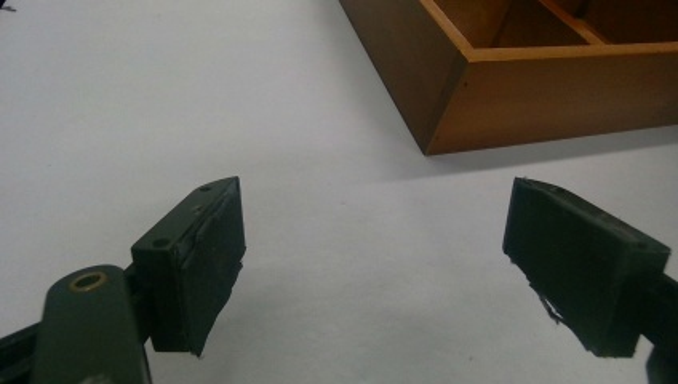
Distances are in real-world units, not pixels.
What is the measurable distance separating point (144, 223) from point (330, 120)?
9.2 cm

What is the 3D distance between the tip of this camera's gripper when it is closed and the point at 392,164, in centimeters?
5.0

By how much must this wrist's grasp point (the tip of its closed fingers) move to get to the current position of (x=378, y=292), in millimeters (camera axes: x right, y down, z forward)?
(4, 33, 9)

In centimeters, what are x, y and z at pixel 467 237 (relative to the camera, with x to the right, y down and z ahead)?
(5.1, 1.8, 13.8)

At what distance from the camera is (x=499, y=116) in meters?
0.152

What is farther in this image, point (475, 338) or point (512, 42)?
point (512, 42)

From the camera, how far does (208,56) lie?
0.188m

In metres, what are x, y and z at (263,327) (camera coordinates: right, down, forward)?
(-0.024, 0.042, 0.109)

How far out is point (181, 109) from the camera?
162 mm

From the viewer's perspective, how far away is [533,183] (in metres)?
0.080

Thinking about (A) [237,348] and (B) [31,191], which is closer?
(A) [237,348]

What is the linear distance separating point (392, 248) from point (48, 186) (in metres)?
0.131

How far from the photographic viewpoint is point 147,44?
0.188m

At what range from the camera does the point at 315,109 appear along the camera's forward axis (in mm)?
173

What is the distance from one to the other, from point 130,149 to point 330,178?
0.084 meters

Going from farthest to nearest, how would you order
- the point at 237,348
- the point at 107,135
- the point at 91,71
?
the point at 91,71, the point at 107,135, the point at 237,348

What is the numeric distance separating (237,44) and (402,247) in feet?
0.492

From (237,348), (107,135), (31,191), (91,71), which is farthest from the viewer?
(91,71)

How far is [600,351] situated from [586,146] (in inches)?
6.16

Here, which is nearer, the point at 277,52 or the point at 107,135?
the point at 107,135

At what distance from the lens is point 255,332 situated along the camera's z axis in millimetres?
107

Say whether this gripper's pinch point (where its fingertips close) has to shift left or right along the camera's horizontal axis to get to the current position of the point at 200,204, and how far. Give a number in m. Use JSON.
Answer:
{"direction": "left", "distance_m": 0.040}

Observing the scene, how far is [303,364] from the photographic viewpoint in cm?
10.4

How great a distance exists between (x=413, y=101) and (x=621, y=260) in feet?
0.396

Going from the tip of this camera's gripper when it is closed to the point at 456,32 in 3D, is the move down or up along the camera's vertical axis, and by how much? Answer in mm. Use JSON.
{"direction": "up", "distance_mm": 63}

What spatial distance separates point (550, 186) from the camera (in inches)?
3.06

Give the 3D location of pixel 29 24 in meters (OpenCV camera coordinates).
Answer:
(-0.167, -0.090, 0.186)
